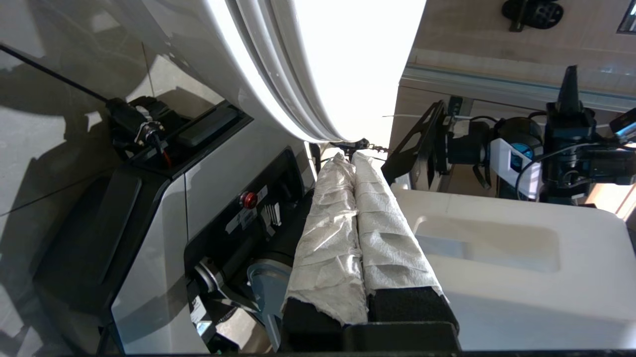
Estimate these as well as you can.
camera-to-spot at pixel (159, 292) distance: 0.43 metres
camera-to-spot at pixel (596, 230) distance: 0.32 metres
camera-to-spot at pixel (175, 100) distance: 0.62 metres
